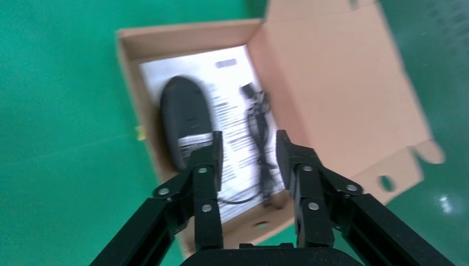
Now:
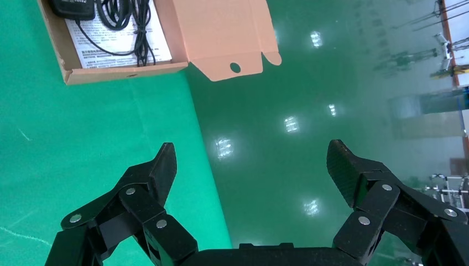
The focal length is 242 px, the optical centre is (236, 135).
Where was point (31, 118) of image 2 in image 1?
out of view
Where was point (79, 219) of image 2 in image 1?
on the gripper
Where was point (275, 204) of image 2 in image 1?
out of view
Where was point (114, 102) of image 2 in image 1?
out of view
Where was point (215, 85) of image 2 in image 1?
hidden
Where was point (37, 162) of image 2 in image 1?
out of view
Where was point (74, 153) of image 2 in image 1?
out of view
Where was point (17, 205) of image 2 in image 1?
out of view
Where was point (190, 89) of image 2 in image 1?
hidden
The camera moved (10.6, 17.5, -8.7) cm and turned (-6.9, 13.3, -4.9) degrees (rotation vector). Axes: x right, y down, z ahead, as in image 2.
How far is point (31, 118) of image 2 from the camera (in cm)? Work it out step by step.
Match in image 1: out of view, so can't triangulate
Depth ~ 31.1 cm
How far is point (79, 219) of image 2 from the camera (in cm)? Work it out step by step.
Match in image 1: it moves with the camera, so can't triangulate
Depth ~ 8.7 cm
